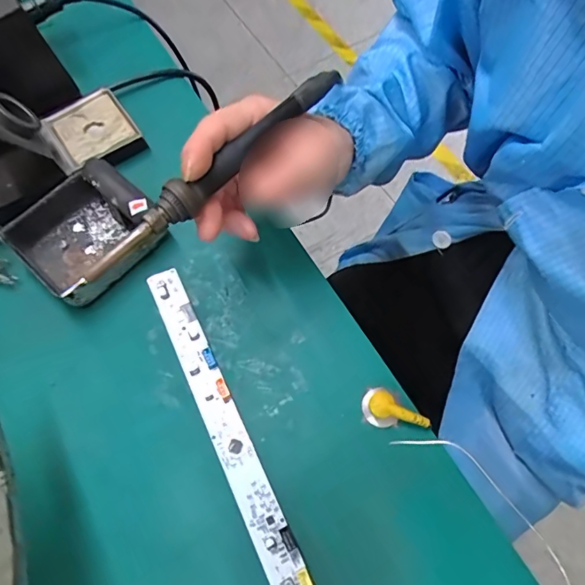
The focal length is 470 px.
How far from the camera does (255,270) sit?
0.348 m

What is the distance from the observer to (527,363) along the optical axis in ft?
1.401

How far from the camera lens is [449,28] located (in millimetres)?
359

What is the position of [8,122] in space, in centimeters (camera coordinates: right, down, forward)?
(-19.5, -11.7, 32.2)

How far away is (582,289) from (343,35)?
136.4 centimetres

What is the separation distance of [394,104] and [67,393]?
308 mm

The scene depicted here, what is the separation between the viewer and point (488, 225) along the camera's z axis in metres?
0.468

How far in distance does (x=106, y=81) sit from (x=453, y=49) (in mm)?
331

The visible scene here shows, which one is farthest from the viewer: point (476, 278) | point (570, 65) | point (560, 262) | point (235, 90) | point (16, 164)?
point (235, 90)

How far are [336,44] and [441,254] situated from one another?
1.122 metres

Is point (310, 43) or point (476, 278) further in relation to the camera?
point (310, 43)

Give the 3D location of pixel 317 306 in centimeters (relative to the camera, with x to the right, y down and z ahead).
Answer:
(1.8, 1.0, 33.2)

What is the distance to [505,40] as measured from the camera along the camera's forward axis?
0.972 ft

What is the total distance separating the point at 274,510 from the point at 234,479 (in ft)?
0.095

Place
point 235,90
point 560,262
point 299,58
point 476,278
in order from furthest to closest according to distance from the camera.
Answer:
1. point 299,58
2. point 235,90
3. point 476,278
4. point 560,262

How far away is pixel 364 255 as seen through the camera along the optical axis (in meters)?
0.580

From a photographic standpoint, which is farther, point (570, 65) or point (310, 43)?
point (310, 43)

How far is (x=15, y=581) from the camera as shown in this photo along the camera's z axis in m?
0.224

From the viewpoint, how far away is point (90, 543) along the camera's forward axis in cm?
26.8

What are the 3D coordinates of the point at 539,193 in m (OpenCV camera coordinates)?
(0.174, -0.069, 0.330)

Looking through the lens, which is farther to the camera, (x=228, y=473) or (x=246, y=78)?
(x=246, y=78)

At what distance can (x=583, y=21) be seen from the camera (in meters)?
0.250

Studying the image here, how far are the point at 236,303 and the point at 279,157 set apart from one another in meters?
0.112
